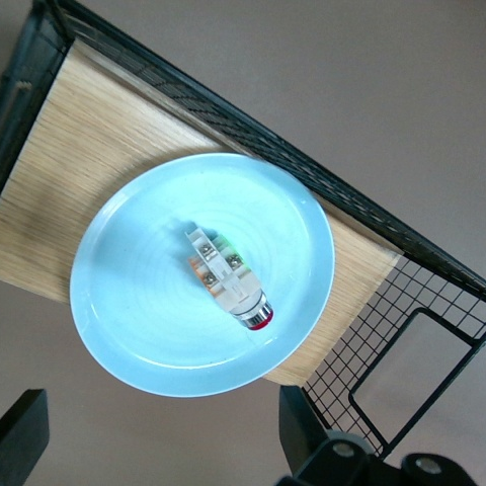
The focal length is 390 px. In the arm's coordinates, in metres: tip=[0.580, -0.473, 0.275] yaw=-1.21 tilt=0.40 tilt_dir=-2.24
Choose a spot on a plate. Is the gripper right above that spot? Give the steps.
Plate: pixel (129, 305)
Where the gripper would land: (137, 269)
Offset right in the image ≈ -0.008 m
Offset up in the image ≈ -0.027 m
Image right, in the arm's axes = (cos(yaw), sin(yaw)) = (cos(-1.21), sin(-1.21)) = (0.353, -0.936)
Image up, in the arm's axes = (-sin(yaw), cos(yaw)) = (0.936, 0.353)
Move = offset right × image right + offset up × image up = -0.008 × (0.353, -0.936) + (-0.027) × (0.936, 0.353) = (-0.028, -0.002) m
Goal = tip + move = (0.580, -0.473) + (-0.028, -0.002) = (0.552, -0.475) m
Length of the move = √((-0.028)² + (-0.002)²) = 0.028 m
Lined up (within 0.02 m)? 0.028 ≥ 0.02, so no
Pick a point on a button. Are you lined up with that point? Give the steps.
Button: pixel (228, 280)
Where the gripper would land: (137, 269)
Offset right in the image ≈ 0.054 m
Offset up in the image ≈ 0.001 m
Image right, in the arm's axes = (cos(yaw), sin(yaw)) = (cos(-1.21), sin(-1.21)) = (0.353, -0.936)
Image up, in the arm's axes = (-sin(yaw), cos(yaw)) = (0.936, 0.353)
Move = offset right × image right + offset up × image up = 0.054 × (0.353, -0.936) + 0.001 × (0.936, 0.353) = (0.020, -0.050) m
Goal = tip + move = (0.580, -0.473) + (0.020, -0.050) = (0.600, -0.523) m
Length of the move = √(0.020² + (-0.050)²) = 0.054 m
Lined up (within 0.02 m)? 0.054 ≥ 0.02, so no
